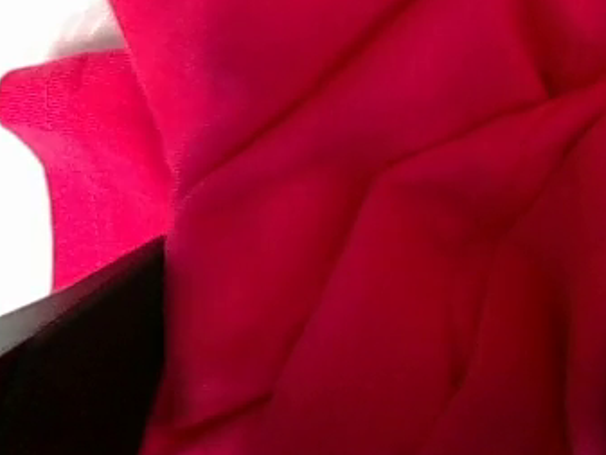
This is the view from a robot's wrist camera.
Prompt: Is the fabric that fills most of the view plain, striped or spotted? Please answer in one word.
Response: Plain

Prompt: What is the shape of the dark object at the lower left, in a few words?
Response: Angular, with a pointed upper corner

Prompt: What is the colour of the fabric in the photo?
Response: The fabric is a deep pinkish red.

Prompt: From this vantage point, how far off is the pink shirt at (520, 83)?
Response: ~10.8 cm.

